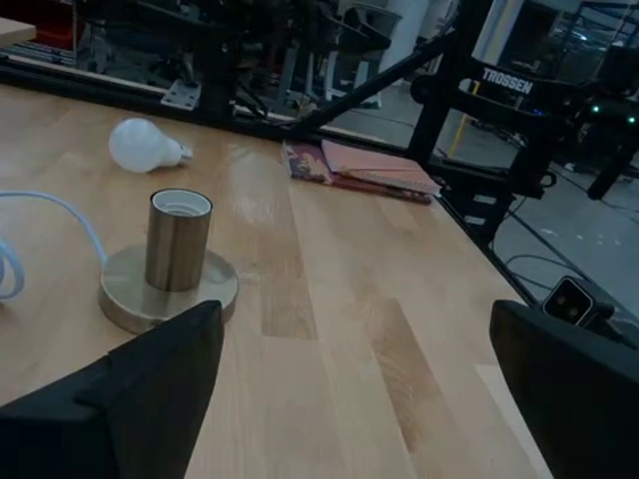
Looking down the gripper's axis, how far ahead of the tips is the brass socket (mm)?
181 mm

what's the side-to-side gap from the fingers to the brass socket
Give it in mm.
Left by 111 mm

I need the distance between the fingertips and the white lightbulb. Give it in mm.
436 mm

